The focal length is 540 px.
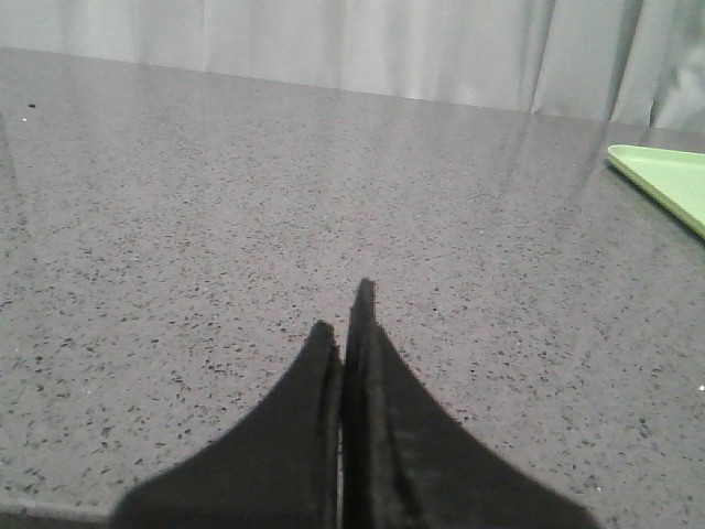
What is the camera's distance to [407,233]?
35.1 cm

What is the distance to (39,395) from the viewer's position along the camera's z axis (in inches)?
7.67

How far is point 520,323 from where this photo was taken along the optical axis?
0.27 metres

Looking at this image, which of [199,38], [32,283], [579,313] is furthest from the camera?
[199,38]

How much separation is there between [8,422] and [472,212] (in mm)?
305

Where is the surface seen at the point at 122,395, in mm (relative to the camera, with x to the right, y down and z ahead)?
(-84, 57, 199)

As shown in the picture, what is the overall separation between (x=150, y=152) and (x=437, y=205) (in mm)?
229

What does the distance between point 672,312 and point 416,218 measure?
0.16 metres

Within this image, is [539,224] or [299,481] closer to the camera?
[299,481]

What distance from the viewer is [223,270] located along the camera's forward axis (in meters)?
0.28

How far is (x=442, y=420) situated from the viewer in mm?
81

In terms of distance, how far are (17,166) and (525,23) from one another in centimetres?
59.1

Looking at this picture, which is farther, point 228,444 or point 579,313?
point 579,313

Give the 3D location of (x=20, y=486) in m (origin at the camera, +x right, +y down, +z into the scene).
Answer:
(-0.100, 0.074, 0.162)

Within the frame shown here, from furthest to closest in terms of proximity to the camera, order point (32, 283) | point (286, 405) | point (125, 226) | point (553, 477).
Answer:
point (125, 226) → point (32, 283) → point (553, 477) → point (286, 405)

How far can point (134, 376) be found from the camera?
20.9cm

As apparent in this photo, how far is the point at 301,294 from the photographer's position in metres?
0.27

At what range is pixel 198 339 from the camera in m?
0.23

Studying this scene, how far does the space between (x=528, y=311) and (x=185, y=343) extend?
171 mm

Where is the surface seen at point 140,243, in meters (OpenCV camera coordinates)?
(-0.118, 0.002, 0.300)

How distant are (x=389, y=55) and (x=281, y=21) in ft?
0.47

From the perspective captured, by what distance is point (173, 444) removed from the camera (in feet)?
0.60

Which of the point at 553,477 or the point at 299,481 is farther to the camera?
the point at 553,477
